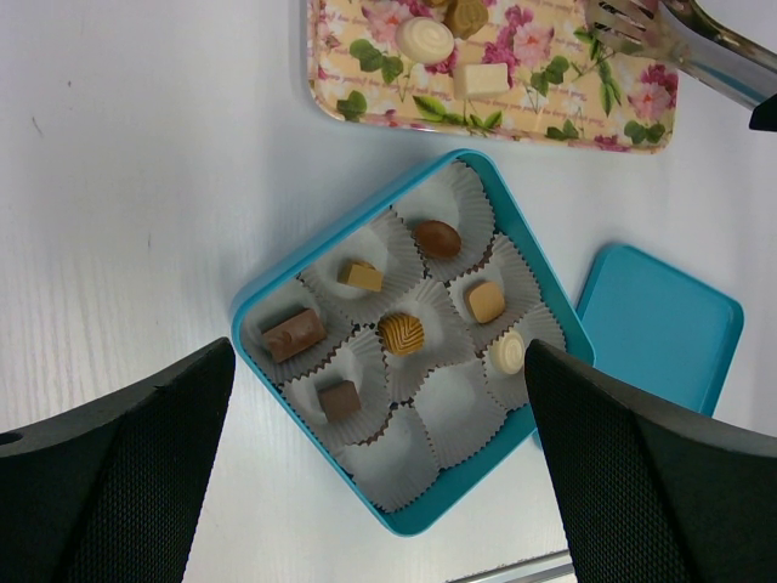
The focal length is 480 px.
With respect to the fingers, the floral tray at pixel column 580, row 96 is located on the right.
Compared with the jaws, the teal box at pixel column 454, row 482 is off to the right.
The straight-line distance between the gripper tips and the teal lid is 37 centimeters.
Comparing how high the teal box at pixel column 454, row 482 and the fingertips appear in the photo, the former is lower.
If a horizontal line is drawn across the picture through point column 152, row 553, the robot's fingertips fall above it.
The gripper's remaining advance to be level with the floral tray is 26 centimeters.
